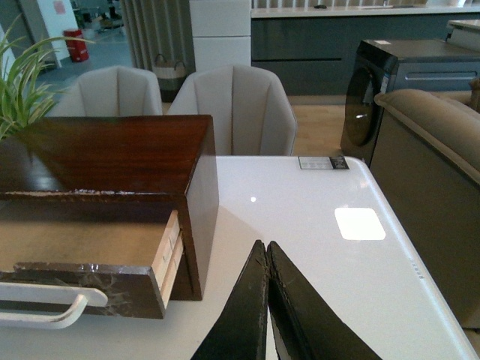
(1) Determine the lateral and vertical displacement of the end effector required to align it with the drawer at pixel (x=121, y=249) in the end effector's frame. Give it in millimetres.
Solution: 170 millimetres to the left, then 209 millimetres down
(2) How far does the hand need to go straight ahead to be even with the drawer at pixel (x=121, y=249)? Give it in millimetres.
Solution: About 227 millimetres
